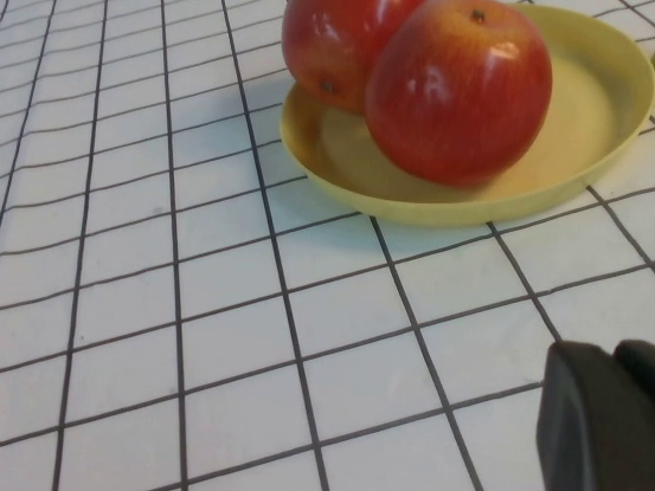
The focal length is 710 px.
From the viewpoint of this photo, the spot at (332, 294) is 30.7 cm away.
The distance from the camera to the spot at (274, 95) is 43.6 cm.
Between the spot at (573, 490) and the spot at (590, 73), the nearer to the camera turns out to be the spot at (573, 490).
